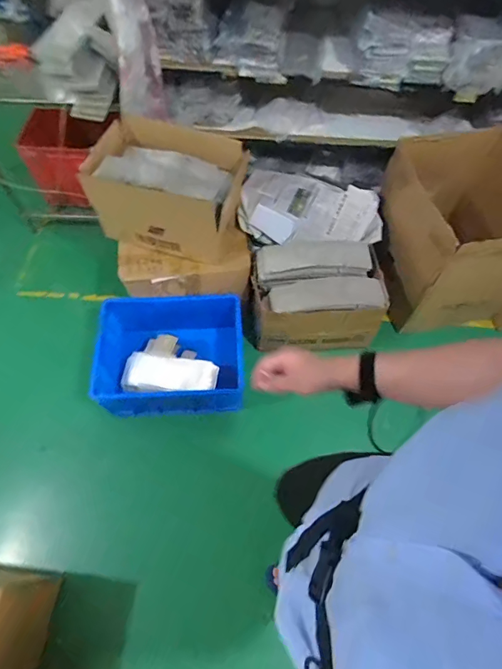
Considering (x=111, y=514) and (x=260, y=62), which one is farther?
(x=111, y=514)

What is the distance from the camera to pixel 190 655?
4.295 feet

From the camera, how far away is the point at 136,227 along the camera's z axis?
1557 mm

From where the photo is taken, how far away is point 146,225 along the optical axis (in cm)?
153.7

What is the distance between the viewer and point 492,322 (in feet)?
6.44

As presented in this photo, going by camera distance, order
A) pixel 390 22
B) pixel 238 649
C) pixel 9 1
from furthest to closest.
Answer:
pixel 9 1
pixel 390 22
pixel 238 649

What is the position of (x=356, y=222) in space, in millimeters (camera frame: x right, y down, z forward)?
(502, -535, 1923)

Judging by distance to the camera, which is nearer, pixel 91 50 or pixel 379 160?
pixel 91 50

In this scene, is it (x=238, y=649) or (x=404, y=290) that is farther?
(x=404, y=290)

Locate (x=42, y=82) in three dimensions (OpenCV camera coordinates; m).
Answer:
(-0.906, -1.100, 1.760)

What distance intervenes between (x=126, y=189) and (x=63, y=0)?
1.26 metres

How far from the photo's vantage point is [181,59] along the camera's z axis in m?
1.64

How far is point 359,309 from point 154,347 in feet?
2.85

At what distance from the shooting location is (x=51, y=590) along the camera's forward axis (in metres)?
1.16

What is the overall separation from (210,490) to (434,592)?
4.583ft

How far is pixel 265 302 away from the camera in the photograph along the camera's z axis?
1778mm

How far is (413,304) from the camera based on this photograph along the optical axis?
1956mm

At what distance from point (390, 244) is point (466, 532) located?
1894 mm

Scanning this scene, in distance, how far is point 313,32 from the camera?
155.9cm

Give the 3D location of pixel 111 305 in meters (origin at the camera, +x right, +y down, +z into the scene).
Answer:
(-0.585, -0.122, 1.698)

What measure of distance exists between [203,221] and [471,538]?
1.43 m

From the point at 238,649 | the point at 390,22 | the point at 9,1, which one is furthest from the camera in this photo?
the point at 9,1

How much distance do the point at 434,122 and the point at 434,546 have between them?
2464mm
